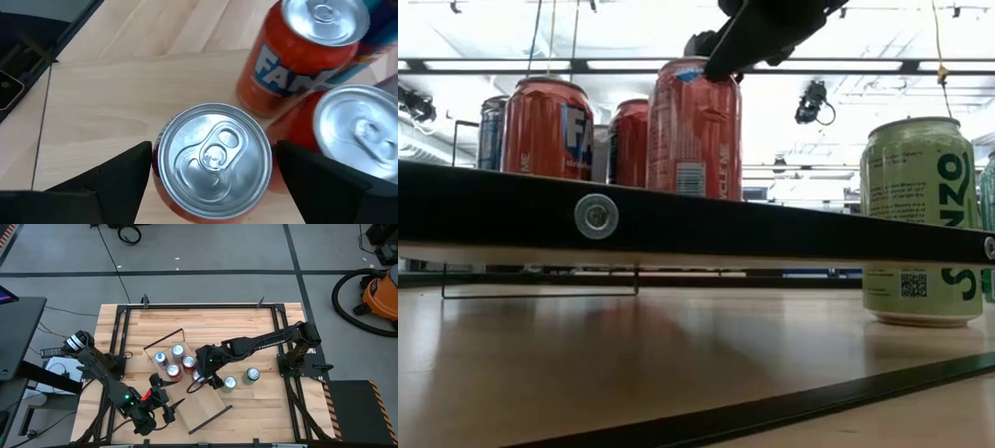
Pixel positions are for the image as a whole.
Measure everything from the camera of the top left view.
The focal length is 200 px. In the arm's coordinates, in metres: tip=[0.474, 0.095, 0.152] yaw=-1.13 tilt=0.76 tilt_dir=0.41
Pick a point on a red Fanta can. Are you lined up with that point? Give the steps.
Red Fanta can: at (213, 163)
Where the gripper would land, going straight down: (216, 147)
Gap right in the picture ≈ -0.003 m
Gap up in the picture ≈ -0.009 m
Picture right, in the arm's axes = (cos(yaw), sin(yaw)) = (cos(-1.13), sin(-1.13)) = (0.427, -0.904)
Picture up, in the arm's axes = (-sin(yaw), cos(yaw)) = (0.904, 0.427)
Move = gap right × picture right + gap up × picture up = -0.003 × (0.427, -0.904) + (-0.009) × (0.904, 0.427) = (-0.009, -0.001) m
Goal = tip + move = (0.474, 0.095) + (-0.009, -0.001) = (0.465, 0.094) m
Length of the move = √((-0.009)² + (-0.001)²) = 0.009 m
Lined up (within 0.02 m)? 0.009 < 0.02, so yes
